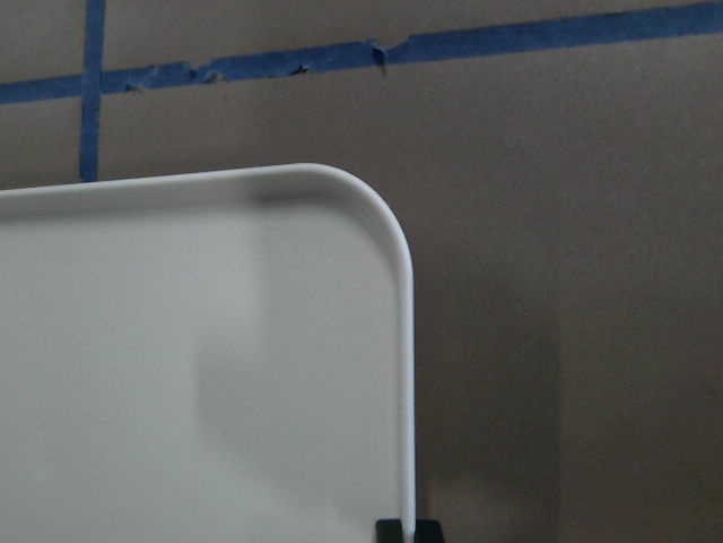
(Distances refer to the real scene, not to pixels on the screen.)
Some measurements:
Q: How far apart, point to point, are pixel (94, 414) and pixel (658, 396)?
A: 19.2 cm.
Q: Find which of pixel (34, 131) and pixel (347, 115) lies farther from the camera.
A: Pixel (34, 131).
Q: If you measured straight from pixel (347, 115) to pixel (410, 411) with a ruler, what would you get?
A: 10.6 cm.
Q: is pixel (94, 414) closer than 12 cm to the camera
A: No.
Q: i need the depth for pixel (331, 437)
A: 17.0 cm.
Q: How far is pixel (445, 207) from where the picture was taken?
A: 17.8 cm.
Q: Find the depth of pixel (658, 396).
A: 15.6 cm.
